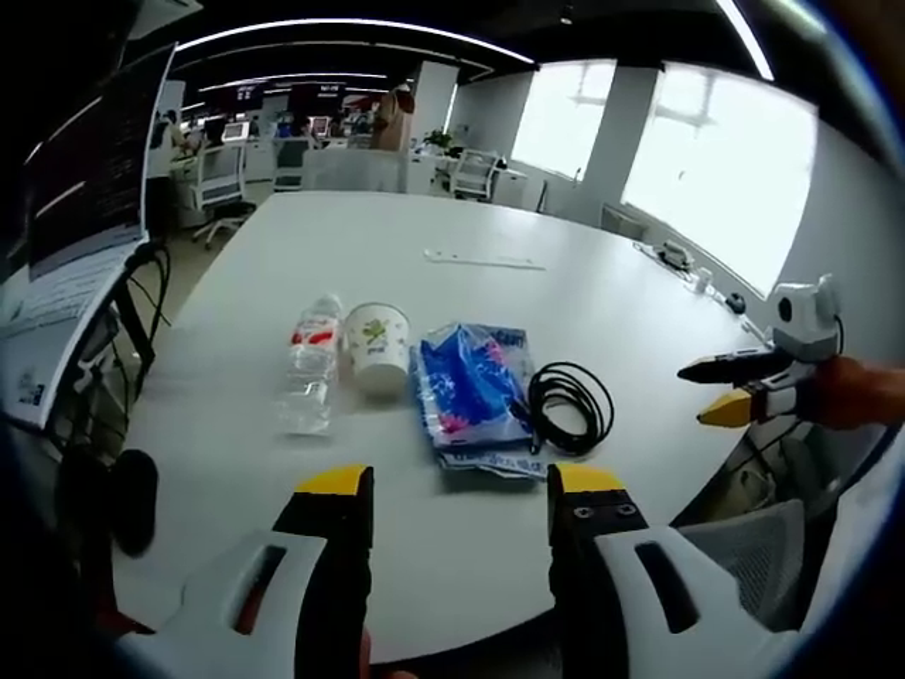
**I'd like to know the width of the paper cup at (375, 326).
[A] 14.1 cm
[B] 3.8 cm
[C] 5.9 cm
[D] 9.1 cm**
[C] 5.9 cm

